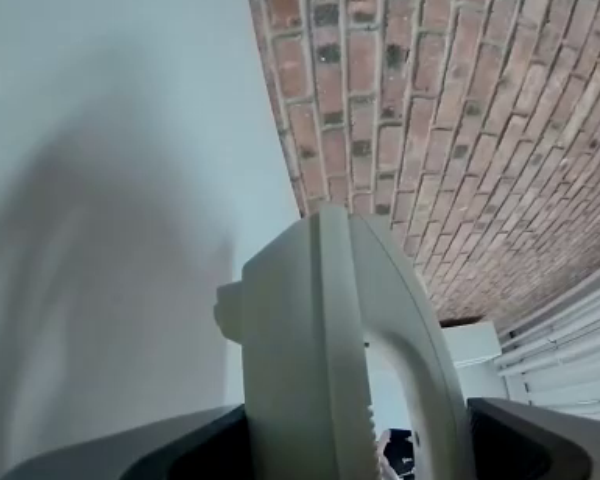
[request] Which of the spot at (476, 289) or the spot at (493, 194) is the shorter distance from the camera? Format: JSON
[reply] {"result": "spot at (493, 194)"}
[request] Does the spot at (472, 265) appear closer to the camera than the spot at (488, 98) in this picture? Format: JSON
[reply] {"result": false}
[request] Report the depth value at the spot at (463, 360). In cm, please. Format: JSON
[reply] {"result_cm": 113.2}
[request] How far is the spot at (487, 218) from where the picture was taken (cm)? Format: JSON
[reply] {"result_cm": 60.2}
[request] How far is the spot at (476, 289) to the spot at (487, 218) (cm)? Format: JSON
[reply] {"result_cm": 57.3}
